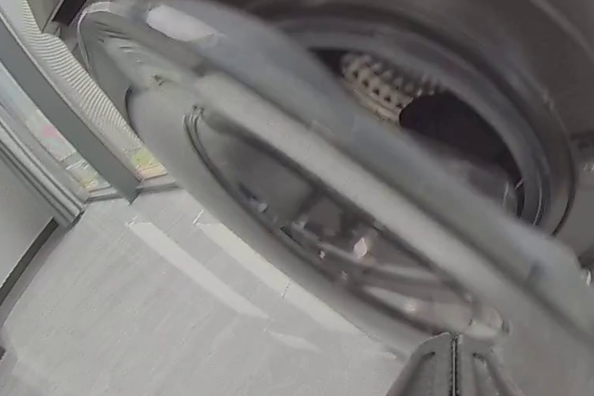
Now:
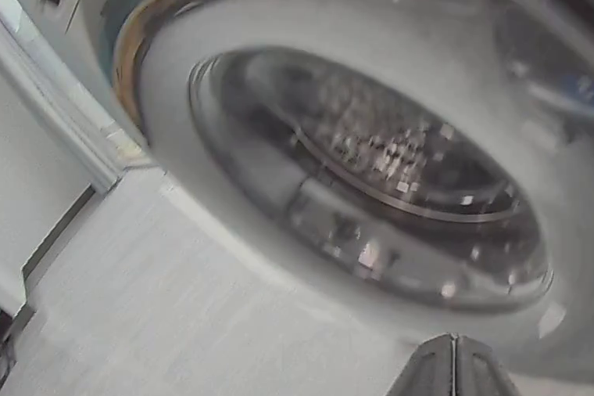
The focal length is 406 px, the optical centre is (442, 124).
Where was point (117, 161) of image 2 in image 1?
[79, 193]
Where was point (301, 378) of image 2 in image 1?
[292, 389]
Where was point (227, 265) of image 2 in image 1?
[205, 289]
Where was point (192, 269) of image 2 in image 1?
[168, 296]
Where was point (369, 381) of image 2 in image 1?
[360, 384]
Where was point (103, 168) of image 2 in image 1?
[65, 201]
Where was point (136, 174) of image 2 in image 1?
[99, 206]
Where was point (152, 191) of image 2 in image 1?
[117, 223]
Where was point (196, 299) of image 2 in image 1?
[175, 324]
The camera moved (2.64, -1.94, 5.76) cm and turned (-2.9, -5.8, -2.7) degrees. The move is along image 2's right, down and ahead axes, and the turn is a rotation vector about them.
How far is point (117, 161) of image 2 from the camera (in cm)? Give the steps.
In image 1: (79, 193)
Lens distortion: too large to triangulate
Estimated depth ~ 269.5 cm
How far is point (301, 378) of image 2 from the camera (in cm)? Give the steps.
In image 1: (292, 389)
Lens distortion: too large to triangulate
Estimated depth ~ 72.4 cm
